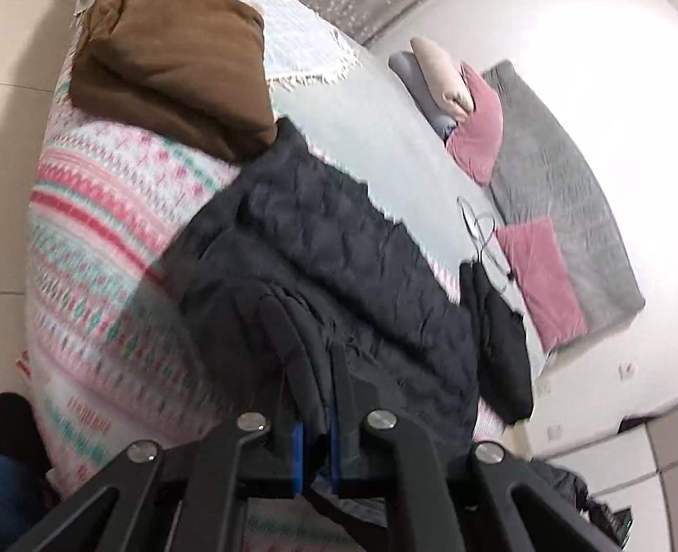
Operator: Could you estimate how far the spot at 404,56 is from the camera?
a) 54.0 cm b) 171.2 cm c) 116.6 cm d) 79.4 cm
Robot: b
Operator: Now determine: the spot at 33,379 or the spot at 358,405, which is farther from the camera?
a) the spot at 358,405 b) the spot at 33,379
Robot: b
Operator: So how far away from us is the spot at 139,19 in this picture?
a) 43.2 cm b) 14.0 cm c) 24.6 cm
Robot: c
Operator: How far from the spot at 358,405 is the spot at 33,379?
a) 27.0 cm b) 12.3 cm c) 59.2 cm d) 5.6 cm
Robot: a
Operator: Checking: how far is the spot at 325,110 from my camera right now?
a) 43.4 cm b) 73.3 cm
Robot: b
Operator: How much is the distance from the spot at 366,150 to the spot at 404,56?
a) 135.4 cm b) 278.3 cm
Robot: a
